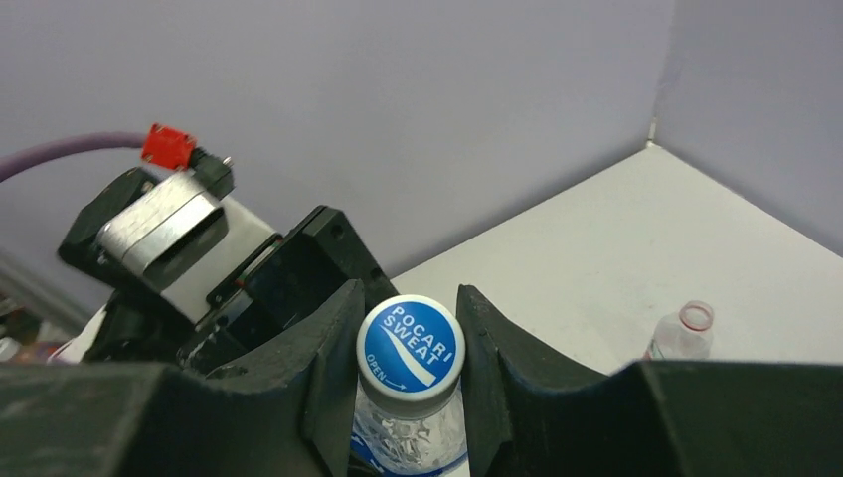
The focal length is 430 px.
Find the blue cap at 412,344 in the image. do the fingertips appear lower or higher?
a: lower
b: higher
b
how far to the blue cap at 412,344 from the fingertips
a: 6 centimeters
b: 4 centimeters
b
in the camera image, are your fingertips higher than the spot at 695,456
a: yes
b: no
a
